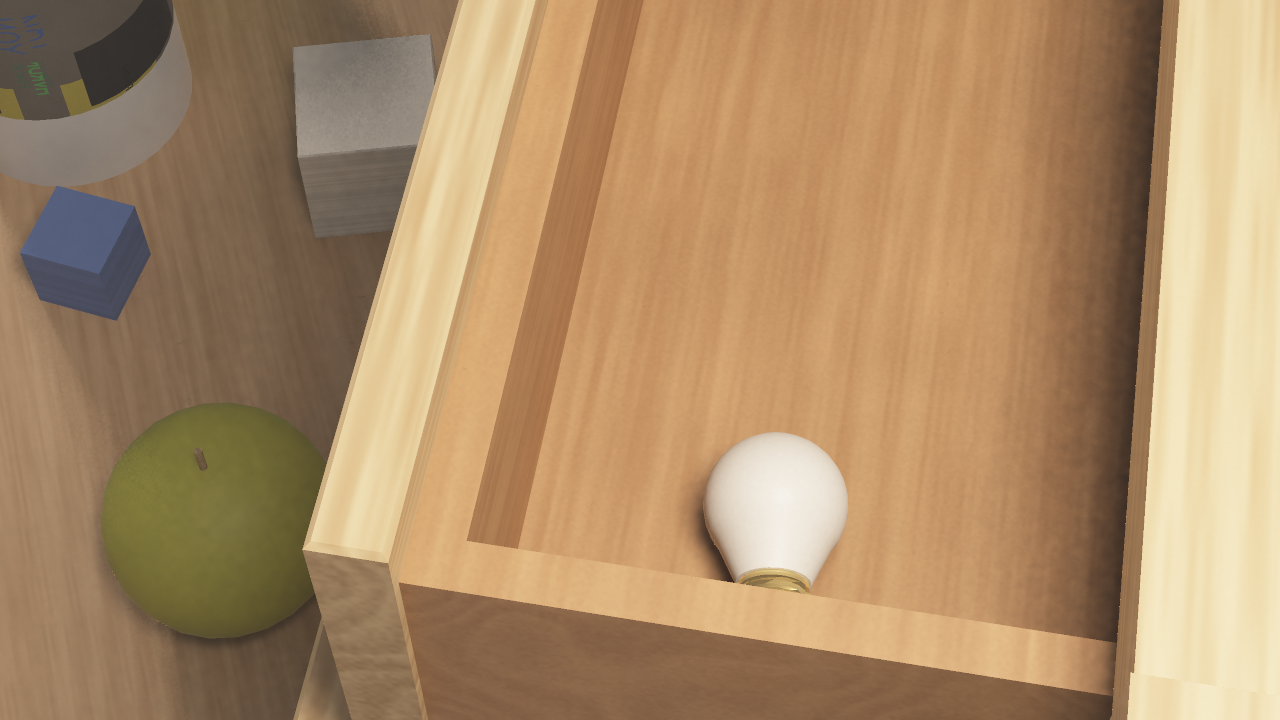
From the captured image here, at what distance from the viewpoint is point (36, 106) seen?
796 mm

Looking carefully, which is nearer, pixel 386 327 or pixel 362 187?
pixel 386 327

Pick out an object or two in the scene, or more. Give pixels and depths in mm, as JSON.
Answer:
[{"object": "block", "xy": [86, 252], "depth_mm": 784}, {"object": "bulb", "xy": [775, 510], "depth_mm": 353}]

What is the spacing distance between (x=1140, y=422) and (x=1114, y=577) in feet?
0.230

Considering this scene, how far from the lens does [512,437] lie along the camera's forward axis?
1.147ft

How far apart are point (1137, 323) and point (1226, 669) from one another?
12.8cm

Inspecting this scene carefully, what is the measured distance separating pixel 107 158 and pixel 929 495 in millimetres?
521

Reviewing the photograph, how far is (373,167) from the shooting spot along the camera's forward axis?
79.1cm

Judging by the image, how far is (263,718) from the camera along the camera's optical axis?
726 millimetres

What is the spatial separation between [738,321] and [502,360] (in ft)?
0.237

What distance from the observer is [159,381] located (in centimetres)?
79.2

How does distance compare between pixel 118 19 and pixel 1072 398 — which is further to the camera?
pixel 118 19

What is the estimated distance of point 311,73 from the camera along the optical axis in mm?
800

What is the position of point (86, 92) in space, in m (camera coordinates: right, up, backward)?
(-0.195, 0.094, -0.796)

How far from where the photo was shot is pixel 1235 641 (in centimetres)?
28.0

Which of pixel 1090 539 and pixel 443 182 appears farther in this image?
pixel 1090 539

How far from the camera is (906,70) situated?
426mm

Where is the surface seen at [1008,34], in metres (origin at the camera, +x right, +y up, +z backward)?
(0.070, 0.062, -0.431)
